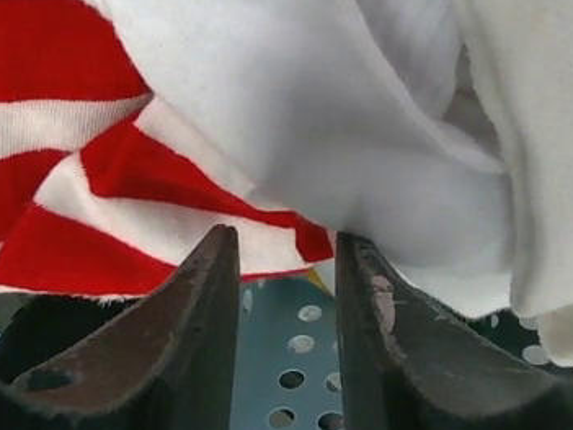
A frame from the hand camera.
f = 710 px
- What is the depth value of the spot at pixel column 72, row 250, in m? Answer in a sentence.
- The spot at pixel column 72, row 250 is at a depth of 0.15 metres.
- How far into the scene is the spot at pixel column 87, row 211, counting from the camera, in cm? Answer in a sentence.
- Looking through the camera, the spot at pixel column 87, row 211 is about 14 centimetres away.
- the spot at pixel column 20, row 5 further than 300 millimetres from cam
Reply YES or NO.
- NO
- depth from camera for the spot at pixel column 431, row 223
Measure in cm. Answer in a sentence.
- The camera sees the spot at pixel column 431, row 223 at a depth of 13 centimetres.
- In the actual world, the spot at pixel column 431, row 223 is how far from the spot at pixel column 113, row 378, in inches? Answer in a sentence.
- A straight line from the spot at pixel column 431, row 223 to the spot at pixel column 113, row 378 would be 3 inches long.
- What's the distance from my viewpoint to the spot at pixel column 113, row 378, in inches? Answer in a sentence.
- From where the picture was taken, the spot at pixel column 113, row 378 is about 3 inches away.
